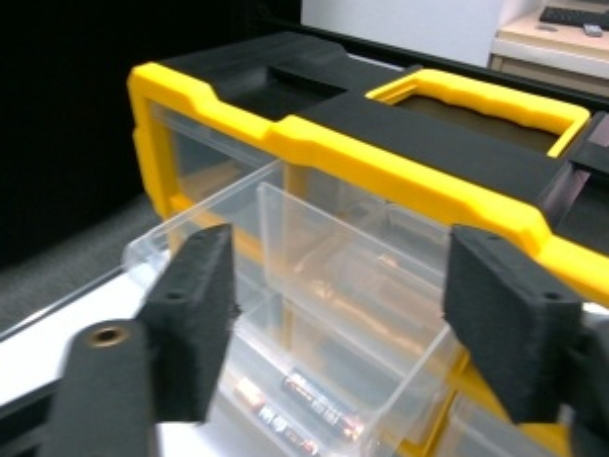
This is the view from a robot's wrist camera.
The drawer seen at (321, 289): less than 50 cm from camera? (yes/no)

yes

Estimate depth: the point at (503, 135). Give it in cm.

about 24.5 cm

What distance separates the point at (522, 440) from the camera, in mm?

about 209 mm

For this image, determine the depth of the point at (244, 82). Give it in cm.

about 27.2 cm

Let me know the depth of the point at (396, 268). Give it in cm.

about 18.4 cm

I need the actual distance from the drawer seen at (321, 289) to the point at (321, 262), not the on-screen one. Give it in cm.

about 2.0 cm

